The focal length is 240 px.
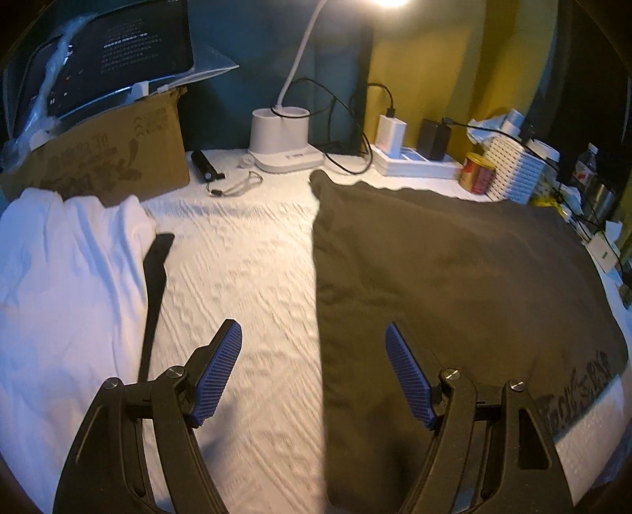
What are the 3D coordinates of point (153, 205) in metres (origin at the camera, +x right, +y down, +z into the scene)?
(-0.184, -0.066, 0.230)

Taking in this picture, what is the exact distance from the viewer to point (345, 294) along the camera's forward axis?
7.01 inches

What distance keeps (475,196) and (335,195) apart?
0.269 m

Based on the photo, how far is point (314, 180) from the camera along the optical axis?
0.927 feet

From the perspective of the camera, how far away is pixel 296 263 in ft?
0.666

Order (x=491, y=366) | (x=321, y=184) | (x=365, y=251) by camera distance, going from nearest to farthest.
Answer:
(x=491, y=366)
(x=365, y=251)
(x=321, y=184)

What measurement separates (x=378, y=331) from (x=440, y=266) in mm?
90

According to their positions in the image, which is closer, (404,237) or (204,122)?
(404,237)

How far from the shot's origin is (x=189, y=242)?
0.677 ft

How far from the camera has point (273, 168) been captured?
303 millimetres

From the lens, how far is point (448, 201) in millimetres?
289

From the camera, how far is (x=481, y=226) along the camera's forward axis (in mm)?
238

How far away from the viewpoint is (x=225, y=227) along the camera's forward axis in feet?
0.735

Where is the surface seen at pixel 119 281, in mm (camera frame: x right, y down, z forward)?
(-150, 15, 142)

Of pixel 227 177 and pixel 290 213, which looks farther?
pixel 227 177

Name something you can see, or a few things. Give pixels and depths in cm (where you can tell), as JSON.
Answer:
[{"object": "white garment", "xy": [67, 269]}, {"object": "red-and-gold tin", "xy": [479, 173], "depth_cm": 31.8}, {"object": "white textured cloth", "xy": [245, 277], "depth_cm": 18.7}, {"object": "black flashlight", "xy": [204, 167], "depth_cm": 28.2}, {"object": "white perforated basket", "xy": [516, 170]}, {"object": "power strip", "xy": [419, 166], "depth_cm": 33.9}]

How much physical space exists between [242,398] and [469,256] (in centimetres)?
22.2

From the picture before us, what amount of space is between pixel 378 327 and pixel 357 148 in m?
0.327
